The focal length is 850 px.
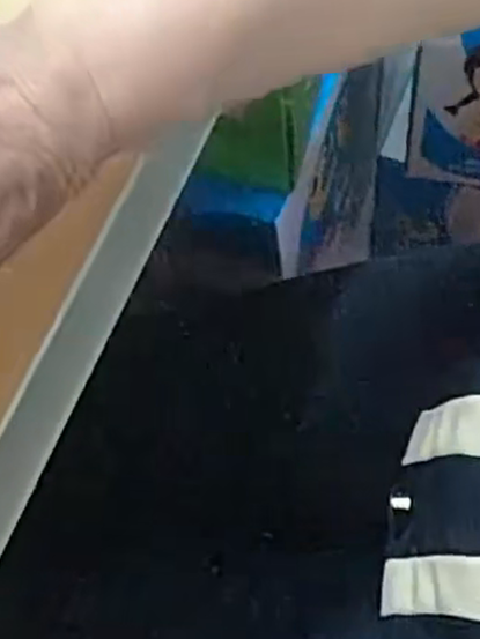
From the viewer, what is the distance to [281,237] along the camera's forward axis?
63.3 centimetres

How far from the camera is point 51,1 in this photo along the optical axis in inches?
11.20

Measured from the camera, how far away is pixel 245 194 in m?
0.64

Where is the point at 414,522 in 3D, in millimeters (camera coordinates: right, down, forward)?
(75, 85, 372)

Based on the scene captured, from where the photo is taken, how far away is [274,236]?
0.64 metres

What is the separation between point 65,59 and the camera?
0.882ft

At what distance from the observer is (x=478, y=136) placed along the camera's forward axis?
0.72 meters

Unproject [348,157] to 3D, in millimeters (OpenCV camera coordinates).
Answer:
(108, -161, 825)

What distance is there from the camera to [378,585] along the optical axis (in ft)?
1.28

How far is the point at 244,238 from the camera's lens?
0.64 meters

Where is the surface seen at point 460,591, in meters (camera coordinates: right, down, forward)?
(0.082, 0.099, 0.326)

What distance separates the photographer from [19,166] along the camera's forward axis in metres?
0.26
